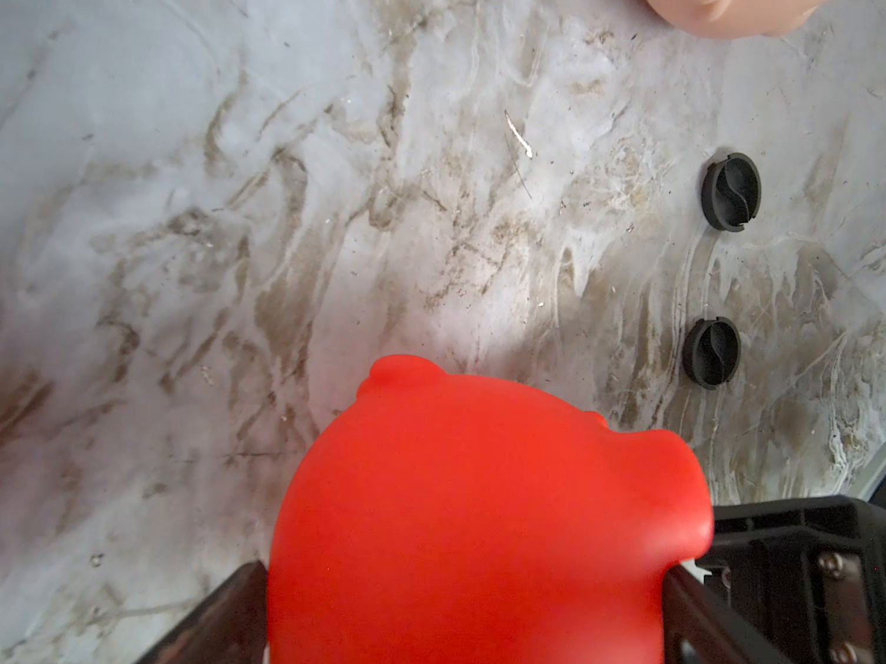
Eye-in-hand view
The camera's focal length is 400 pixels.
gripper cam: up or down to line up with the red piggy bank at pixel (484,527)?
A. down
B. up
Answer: B
